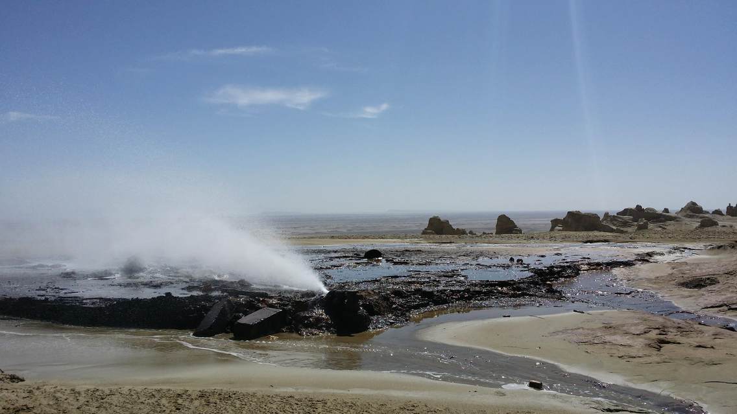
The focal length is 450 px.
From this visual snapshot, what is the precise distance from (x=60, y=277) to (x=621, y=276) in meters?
27.7

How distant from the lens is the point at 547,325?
12.9 metres

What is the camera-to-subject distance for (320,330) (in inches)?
497

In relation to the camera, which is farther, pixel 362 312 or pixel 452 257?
pixel 452 257

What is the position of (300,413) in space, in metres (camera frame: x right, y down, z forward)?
(-0.95, 2.89, 6.37)

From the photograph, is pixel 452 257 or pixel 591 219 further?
pixel 591 219

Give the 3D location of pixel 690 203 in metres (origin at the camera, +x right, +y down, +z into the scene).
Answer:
(49.12, -0.59, 69.31)

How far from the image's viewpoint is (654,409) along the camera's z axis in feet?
23.2

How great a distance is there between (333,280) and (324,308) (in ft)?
28.3

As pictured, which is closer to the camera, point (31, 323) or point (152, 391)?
point (152, 391)

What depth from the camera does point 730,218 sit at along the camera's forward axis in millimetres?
68250

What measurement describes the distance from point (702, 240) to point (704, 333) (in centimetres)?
3992

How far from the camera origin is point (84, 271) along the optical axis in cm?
2398

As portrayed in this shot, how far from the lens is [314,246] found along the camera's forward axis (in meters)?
46.1

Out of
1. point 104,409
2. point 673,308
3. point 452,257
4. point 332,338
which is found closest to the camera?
point 104,409

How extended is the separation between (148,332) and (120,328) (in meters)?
1.10

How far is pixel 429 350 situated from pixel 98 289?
14.3 metres

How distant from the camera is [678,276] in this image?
20.7 metres

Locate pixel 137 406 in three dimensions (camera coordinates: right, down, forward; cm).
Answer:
(-334, 288, 655)

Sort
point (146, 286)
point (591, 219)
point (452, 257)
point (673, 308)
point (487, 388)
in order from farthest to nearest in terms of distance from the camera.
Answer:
point (591, 219)
point (452, 257)
point (146, 286)
point (673, 308)
point (487, 388)

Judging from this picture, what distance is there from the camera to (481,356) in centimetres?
1015

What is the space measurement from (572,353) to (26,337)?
13555mm

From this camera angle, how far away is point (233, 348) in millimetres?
10820
